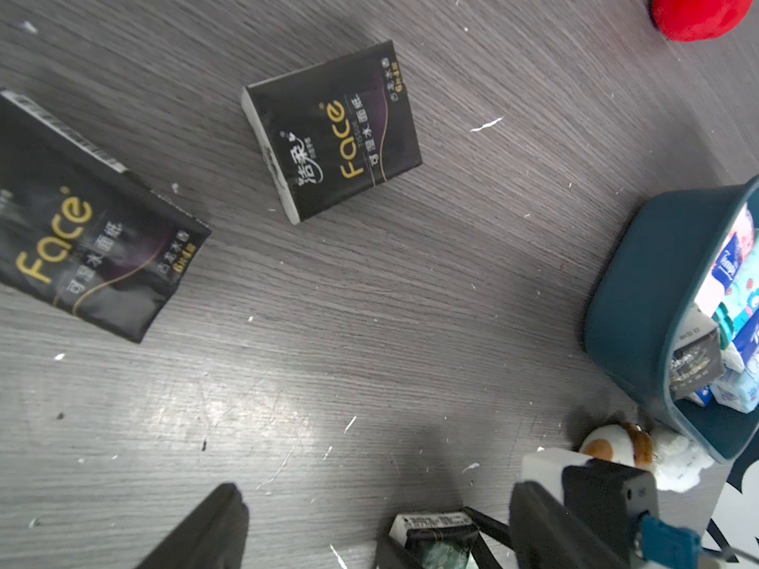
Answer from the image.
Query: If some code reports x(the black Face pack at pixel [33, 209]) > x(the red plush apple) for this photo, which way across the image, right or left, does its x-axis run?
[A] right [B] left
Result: [B]
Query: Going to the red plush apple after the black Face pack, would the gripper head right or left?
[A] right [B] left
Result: [A]
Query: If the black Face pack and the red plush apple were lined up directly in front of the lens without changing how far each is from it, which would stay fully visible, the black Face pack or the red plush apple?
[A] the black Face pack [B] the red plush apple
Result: [A]
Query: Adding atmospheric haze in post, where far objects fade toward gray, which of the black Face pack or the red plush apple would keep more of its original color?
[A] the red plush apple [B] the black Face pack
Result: [B]
